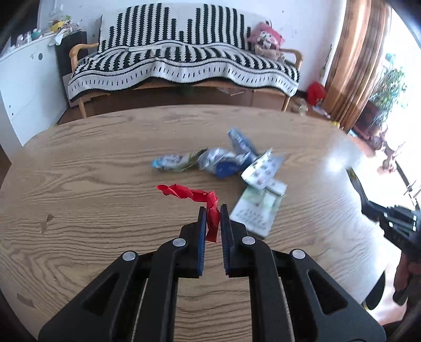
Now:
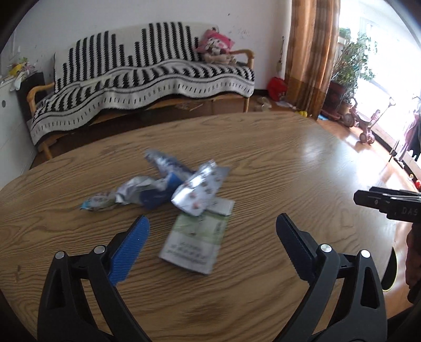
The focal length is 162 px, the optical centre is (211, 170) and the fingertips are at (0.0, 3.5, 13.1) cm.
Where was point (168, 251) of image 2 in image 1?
[237, 214]
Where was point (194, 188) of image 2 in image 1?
[256, 168]
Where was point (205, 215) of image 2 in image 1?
[266, 191]
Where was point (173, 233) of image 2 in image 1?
[241, 200]
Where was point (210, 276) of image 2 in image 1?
[263, 240]
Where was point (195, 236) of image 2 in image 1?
[258, 206]
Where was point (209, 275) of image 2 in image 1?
[265, 239]
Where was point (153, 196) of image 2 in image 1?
[228, 168]
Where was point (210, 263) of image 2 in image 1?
[268, 229]
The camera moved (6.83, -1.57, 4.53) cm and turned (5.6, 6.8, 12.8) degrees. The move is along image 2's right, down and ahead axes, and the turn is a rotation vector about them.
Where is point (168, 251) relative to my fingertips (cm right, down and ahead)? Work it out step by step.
In image 1: (237, 214)
Lens distortion: too large to triangulate
Estimated depth ≈ 15.2 cm
Right of the camera ≈ -4.5 cm
Down from the camera ≈ 8.5 cm
Offset = (right, down, depth) - fingertips = (-4.5, 8.5, 15.2) - (0.0, 3.5, 13.1) = (-4.5, 5.0, 2.1) cm
Between the fingers? no
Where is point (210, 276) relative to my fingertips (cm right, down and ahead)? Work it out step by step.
In image 1: (263, 240)
Lens distortion: too large to triangulate
Estimated depth ≈ 14.4 cm
Right of the camera ≈ -0.1 cm
Down from the camera ≈ 11.1 cm
Offset = (right, down, depth) - fingertips = (-0.1, 11.1, 14.4) - (0.0, 3.5, 13.1) = (-0.1, 7.6, 1.3) cm
Between the fingers? no
